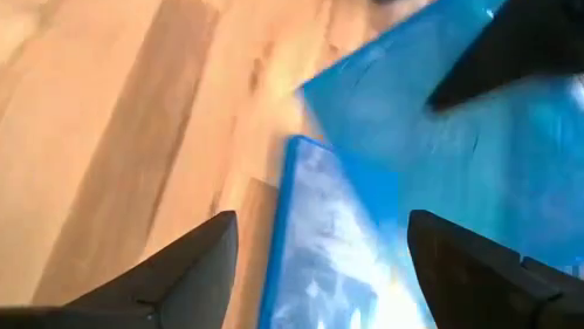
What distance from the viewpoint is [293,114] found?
30.1cm

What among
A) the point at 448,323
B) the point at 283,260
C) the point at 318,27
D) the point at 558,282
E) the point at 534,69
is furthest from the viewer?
the point at 318,27

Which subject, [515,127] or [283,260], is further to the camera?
[283,260]

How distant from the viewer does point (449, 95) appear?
0.662 ft

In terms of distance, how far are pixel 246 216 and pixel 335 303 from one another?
0.12 m

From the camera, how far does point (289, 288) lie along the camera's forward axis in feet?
0.92

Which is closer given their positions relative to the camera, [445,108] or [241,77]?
[445,108]

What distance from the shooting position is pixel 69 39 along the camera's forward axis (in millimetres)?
200

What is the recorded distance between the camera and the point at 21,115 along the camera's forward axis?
0.18 meters

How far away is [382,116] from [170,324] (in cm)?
18.1

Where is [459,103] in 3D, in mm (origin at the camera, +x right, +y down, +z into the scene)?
(89, -33, 201)

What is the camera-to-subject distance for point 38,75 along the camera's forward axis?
18.9cm

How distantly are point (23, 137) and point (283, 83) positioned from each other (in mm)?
176

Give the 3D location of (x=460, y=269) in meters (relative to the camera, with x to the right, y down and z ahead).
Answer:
(0.035, 0.022, 0.079)

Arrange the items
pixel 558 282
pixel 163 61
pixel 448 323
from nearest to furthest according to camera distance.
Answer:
1. pixel 558 282
2. pixel 448 323
3. pixel 163 61

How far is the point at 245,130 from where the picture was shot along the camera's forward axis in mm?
270

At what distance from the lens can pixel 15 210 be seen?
0.588ft

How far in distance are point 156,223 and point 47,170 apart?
6.3cm

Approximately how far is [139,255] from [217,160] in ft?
0.25

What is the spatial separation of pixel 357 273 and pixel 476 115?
185mm

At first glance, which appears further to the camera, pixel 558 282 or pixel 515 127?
pixel 515 127

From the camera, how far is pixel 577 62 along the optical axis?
16.9 centimetres

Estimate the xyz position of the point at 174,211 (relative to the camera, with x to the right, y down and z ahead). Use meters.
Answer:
(-0.071, 0.029, 0.231)
